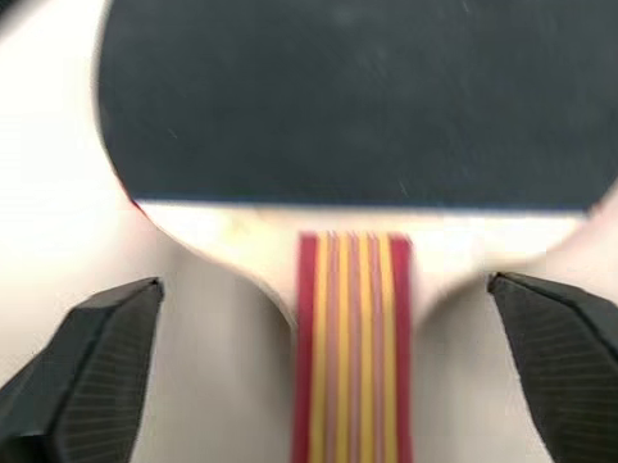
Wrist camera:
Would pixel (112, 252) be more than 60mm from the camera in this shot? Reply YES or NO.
YES
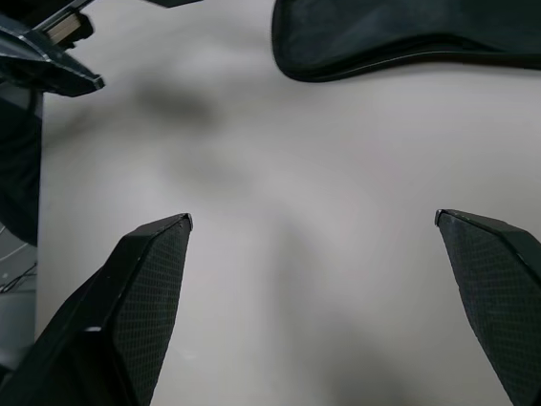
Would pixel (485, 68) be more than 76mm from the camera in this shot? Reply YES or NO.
YES
